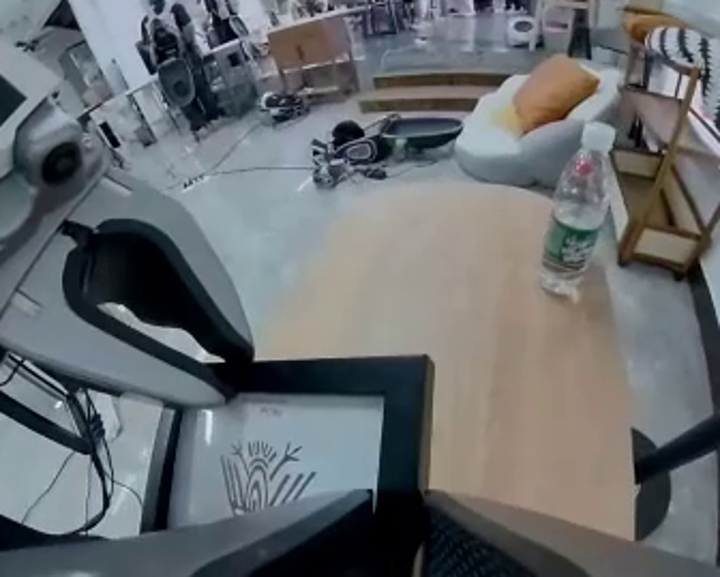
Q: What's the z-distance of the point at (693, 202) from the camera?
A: Close to 0.89 metres.
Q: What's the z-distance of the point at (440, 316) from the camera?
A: Close to 0.44 metres.
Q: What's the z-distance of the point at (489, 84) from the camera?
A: Close to 2.30 metres.
